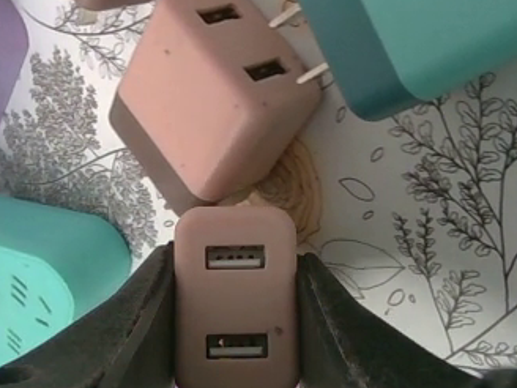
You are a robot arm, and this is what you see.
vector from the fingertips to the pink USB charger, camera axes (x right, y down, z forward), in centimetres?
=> 0.0, 1.2, -2.3
